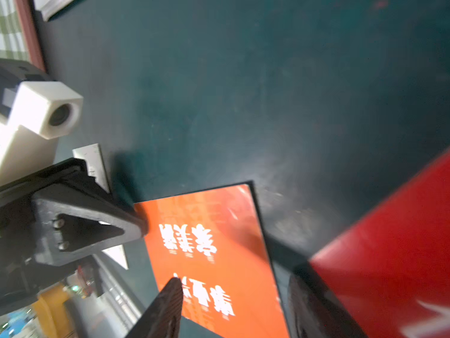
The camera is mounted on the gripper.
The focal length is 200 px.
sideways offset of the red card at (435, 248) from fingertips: 64 mm right
